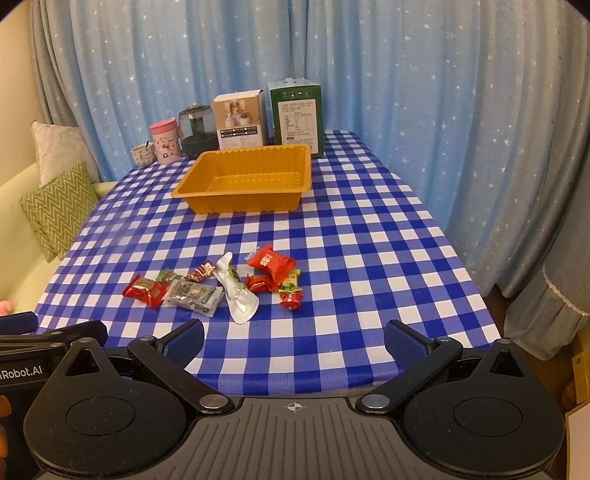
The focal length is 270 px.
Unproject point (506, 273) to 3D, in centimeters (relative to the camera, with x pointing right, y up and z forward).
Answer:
(110.3, -9.1, 112.4)

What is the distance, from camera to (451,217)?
1.135 meters

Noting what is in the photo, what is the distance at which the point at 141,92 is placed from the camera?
94.5 cm

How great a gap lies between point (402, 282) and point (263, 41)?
0.846 m

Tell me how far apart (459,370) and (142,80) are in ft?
4.529

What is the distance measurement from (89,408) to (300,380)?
0.255 metres

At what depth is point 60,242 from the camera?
3.268ft

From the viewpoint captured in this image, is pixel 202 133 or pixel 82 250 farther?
pixel 202 133

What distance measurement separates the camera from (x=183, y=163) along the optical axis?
31.12 inches

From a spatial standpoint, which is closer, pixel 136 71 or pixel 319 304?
pixel 319 304

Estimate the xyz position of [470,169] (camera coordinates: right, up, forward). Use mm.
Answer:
(715, 349, 917)

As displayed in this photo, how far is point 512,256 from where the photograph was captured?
1067mm

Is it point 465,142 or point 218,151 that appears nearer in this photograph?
point 218,151

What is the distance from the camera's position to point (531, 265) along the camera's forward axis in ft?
3.235

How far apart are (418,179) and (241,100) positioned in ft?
2.431

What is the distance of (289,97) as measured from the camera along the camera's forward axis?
0.601 m

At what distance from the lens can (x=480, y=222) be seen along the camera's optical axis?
3.295 feet
